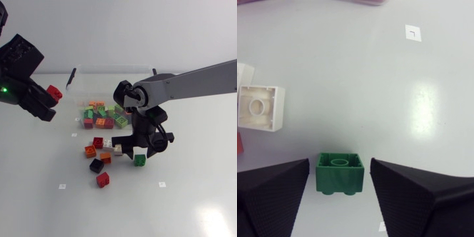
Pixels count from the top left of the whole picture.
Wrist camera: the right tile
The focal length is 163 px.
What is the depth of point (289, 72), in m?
0.12
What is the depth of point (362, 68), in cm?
12.6
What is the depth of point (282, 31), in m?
0.12
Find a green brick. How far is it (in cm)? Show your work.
Pixel: (339, 173)
Edges: (315, 174), (363, 174)
Size in pixels = 363 - 315 = 48 px
Actual size: about 3.4 cm
Depth = focal length * actual size / size in pixels = 163 * 3.4 / 48 = 11.5 cm
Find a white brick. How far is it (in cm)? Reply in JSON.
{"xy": [260, 107], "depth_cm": 10.8}
